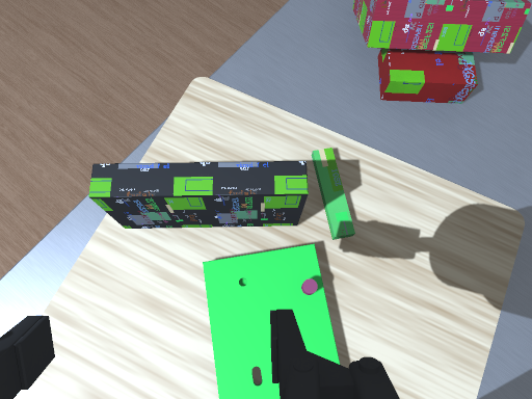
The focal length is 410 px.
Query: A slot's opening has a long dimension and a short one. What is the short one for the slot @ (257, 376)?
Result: 6 millimeters
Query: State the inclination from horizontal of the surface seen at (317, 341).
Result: 0 degrees
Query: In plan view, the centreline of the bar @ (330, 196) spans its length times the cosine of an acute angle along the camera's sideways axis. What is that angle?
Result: 79 degrees
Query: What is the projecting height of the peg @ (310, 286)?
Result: 10 millimeters
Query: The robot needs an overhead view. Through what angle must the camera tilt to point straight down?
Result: 19 degrees
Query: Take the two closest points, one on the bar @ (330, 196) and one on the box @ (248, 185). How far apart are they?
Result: 22 millimeters
